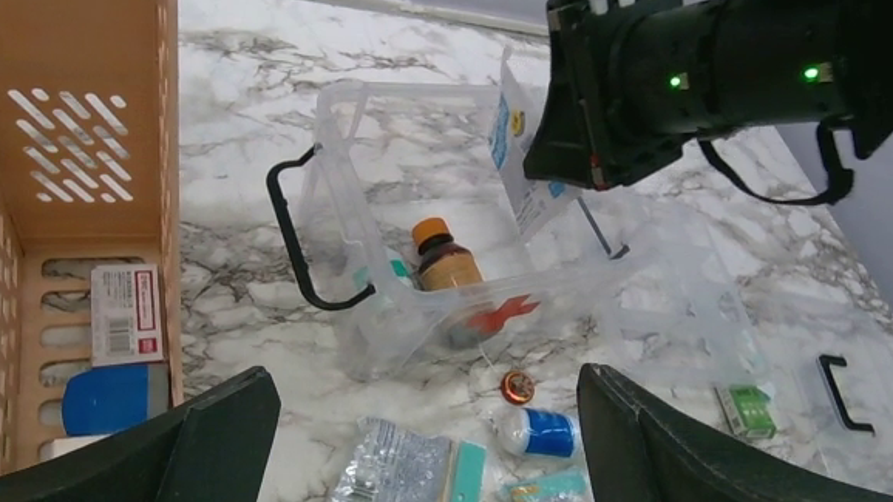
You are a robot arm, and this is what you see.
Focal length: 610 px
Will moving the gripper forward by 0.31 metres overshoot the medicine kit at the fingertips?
Yep
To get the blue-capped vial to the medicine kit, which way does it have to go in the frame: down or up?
Up
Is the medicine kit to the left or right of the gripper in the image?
Left
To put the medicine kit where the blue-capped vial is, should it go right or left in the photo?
Right
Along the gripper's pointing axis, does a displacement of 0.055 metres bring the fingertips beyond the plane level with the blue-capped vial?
Nope
